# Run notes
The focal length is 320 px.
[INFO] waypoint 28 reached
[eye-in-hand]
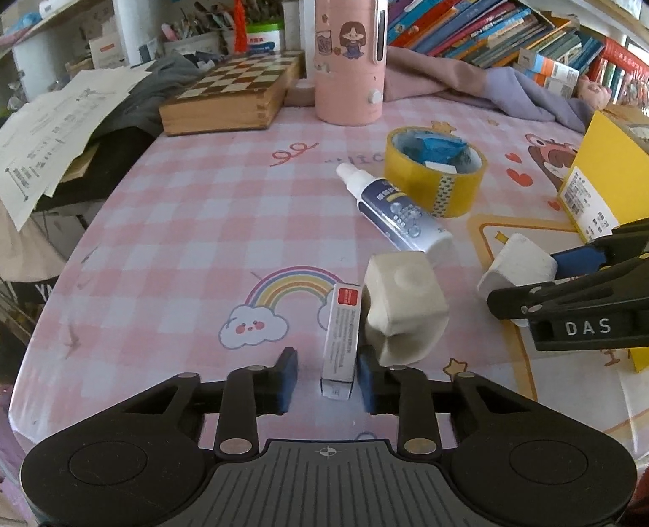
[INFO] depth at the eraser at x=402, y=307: 0.135 m.
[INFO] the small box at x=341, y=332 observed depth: 0.137 m.
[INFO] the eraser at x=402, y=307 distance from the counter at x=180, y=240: 0.187 m.
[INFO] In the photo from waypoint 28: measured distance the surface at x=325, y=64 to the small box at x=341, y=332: 0.311 m.
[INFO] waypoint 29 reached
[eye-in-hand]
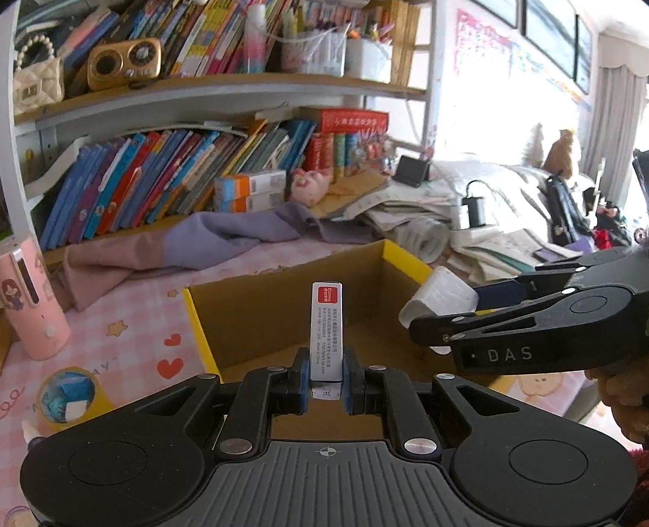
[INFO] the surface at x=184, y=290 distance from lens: 0.269 m.
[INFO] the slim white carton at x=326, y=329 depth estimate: 0.136 m.
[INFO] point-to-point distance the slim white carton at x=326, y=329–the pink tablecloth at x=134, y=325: 0.375 m.
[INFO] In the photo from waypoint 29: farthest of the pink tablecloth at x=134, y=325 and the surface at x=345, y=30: The surface at x=345, y=30.
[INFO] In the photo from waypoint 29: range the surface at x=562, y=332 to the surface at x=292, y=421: 0.265 m.
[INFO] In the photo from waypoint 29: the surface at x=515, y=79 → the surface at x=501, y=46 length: 0.236 m.
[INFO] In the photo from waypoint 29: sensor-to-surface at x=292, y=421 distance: 0.286 m.
